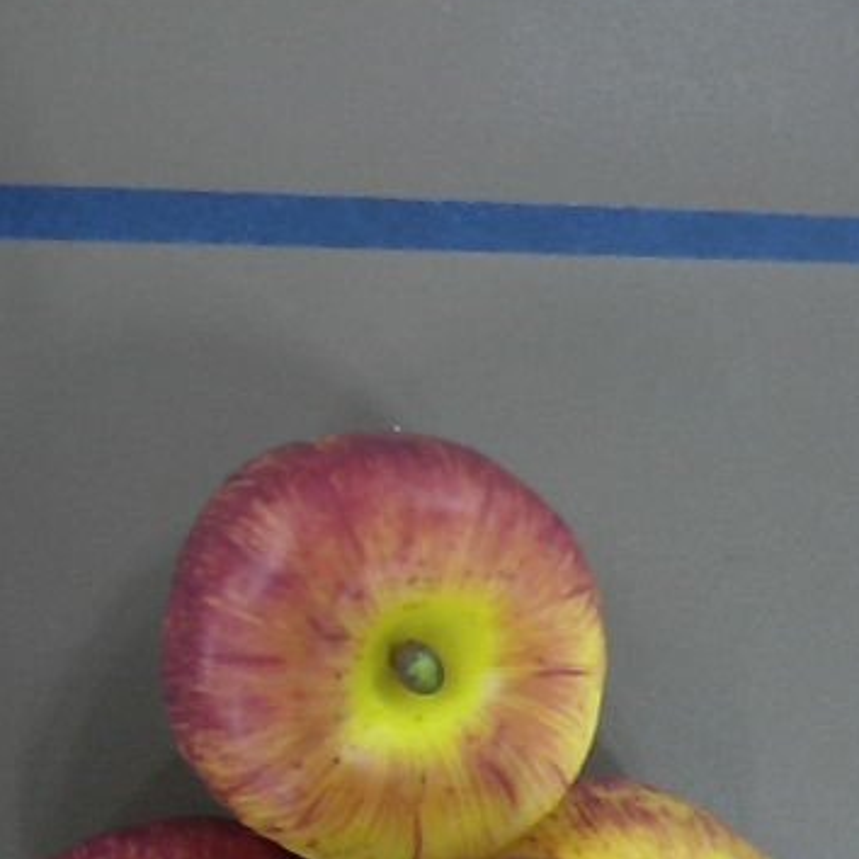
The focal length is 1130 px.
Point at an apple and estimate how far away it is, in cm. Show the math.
Location: (387, 634)
Opposite edges: (165, 699), (598, 603)
Apparent size = √((598 − 165)² + (699 − 603)²) = 444 px
Physical size ≈ 6.5 cm
Distance from the camera = focal length × physical size / apparent size = 1130 × 6.5 / 444 = 16.5 cm
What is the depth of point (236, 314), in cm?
20.8
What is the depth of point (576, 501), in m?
0.223
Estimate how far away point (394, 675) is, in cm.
16.4
